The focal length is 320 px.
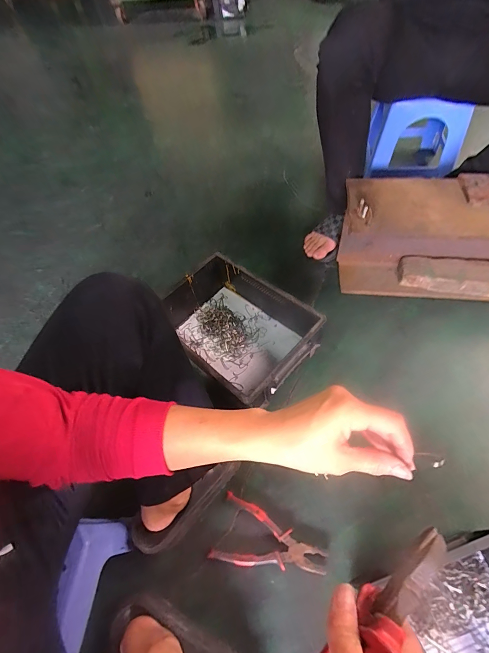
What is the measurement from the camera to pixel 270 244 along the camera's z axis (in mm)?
989

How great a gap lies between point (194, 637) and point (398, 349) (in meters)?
0.662

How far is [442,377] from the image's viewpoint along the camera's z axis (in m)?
0.705

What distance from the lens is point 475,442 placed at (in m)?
0.624

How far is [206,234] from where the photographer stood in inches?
38.78

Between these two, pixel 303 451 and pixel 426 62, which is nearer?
pixel 303 451

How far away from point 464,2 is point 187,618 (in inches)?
51.68

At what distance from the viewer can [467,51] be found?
2.510 feet

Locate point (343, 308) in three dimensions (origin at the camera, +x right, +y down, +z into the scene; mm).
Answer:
(258, -46, 831)

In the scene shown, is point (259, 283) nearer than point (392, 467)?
No

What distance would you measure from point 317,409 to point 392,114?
3.313ft

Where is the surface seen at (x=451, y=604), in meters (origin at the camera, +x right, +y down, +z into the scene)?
(0.312, 0.418, 0.479)

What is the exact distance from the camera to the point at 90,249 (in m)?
1.027

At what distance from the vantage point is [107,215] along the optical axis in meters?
1.083

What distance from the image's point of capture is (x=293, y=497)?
1.941 ft

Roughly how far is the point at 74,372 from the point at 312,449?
0.287m

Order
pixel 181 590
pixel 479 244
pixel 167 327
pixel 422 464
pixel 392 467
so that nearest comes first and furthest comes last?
pixel 392 467 → pixel 167 327 → pixel 181 590 → pixel 422 464 → pixel 479 244

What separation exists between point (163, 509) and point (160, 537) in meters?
0.061

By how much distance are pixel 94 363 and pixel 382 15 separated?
29.39 inches

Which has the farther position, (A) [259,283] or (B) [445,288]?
(B) [445,288]

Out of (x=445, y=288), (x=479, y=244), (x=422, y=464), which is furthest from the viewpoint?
(x=445, y=288)

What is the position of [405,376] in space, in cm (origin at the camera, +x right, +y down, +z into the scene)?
(36.4, 11.4, 71.9)

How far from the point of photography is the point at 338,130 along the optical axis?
29.25 inches
